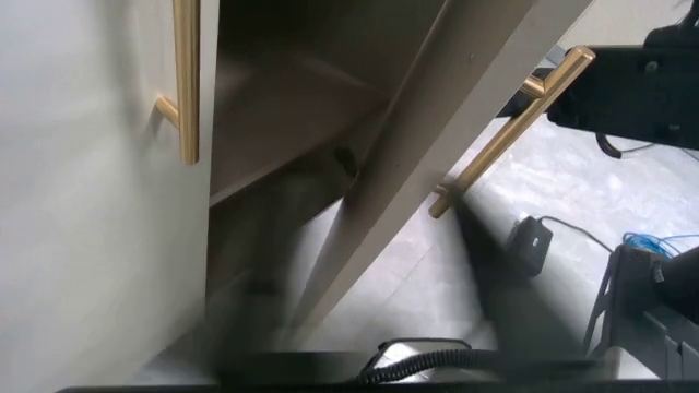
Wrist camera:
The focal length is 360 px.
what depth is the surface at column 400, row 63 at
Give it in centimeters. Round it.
56
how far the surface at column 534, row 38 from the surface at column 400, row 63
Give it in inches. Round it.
17
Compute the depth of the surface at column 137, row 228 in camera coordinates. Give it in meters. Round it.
0.29
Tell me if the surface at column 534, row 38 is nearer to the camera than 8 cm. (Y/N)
N
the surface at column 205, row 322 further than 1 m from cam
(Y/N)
N
